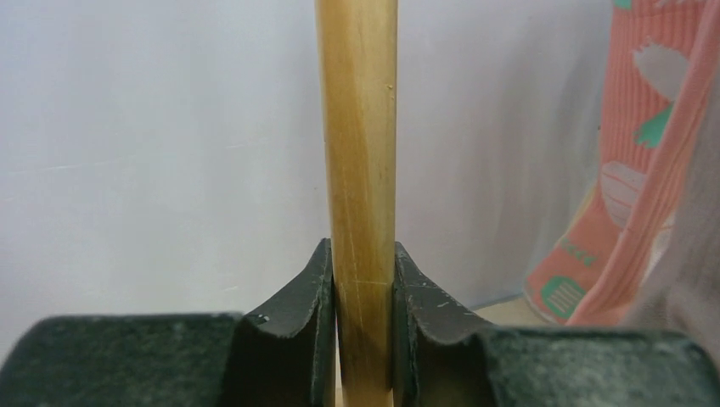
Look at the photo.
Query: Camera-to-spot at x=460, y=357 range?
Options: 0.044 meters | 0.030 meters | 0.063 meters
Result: 0.044 meters
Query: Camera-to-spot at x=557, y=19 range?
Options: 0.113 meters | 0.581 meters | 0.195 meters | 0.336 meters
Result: 0.336 meters
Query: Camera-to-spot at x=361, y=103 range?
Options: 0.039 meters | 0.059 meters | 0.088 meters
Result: 0.088 meters
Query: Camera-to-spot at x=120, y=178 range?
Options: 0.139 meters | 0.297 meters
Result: 0.297 meters
